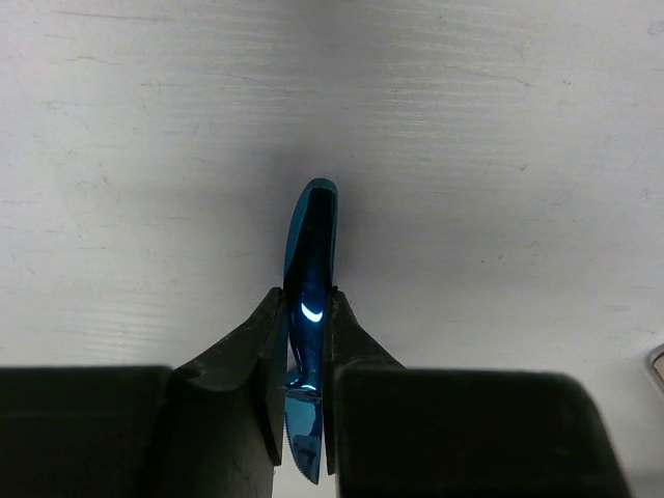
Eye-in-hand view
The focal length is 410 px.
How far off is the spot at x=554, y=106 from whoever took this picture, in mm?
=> roughly 111 mm
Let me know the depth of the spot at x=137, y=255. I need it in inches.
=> roughly 5.8 in
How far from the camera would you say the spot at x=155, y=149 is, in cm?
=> roughly 12.2 cm
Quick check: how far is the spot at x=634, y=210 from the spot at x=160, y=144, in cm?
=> roughly 15.1 cm
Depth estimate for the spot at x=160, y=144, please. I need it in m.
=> roughly 0.121 m
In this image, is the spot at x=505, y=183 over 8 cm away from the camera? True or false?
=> true
